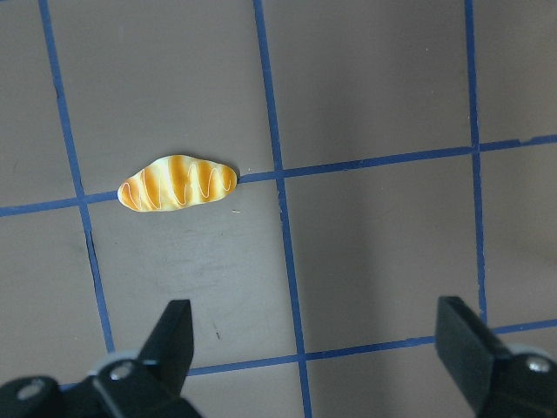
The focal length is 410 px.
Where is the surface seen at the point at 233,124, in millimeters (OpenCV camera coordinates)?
(-61, -99, 480)

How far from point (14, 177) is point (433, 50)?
1.694 feet

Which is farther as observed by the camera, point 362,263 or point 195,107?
point 362,263

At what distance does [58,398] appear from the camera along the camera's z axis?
93mm

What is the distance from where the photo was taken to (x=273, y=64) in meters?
0.47

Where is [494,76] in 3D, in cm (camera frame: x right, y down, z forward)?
(24.7, -15.6, 48.1)

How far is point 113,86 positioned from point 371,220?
343 millimetres

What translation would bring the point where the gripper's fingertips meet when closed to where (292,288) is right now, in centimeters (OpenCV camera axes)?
(-0.2, 6.3, 35.5)

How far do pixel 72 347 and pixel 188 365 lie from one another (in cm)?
46.5

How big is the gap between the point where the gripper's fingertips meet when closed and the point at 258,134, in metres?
0.35

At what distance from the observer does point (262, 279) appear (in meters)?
0.51

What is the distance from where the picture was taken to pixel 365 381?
0.54 meters

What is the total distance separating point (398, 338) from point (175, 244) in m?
0.31

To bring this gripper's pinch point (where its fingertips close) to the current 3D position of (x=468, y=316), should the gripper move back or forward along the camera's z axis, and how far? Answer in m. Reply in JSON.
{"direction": "back", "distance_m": 0.033}

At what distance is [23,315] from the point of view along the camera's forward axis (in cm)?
50.8

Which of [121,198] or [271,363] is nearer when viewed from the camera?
[121,198]

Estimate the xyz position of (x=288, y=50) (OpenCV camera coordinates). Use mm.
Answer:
(3, -182, 469)

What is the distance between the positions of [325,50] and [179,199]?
24.0 cm

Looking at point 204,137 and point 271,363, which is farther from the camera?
point 271,363

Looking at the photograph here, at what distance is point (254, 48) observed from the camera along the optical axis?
468 millimetres

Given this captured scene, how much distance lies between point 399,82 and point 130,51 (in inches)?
12.31

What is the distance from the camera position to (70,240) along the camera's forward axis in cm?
49.5

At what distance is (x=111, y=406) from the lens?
8.7 centimetres

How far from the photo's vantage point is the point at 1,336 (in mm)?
512

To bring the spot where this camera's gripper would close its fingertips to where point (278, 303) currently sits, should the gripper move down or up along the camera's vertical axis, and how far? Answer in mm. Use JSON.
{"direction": "down", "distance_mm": 83}
